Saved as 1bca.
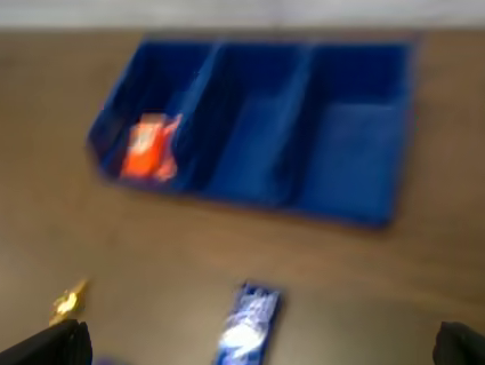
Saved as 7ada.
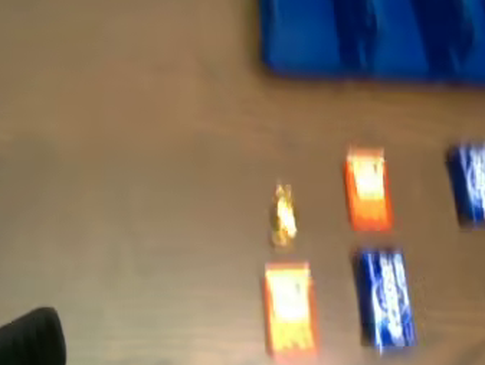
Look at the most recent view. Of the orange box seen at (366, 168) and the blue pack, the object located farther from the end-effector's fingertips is the orange box.
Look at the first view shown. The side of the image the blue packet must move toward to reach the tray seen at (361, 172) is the right.
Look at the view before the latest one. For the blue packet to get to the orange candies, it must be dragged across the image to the left.
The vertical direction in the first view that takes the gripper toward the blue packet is down.
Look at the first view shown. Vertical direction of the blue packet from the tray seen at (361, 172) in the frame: down
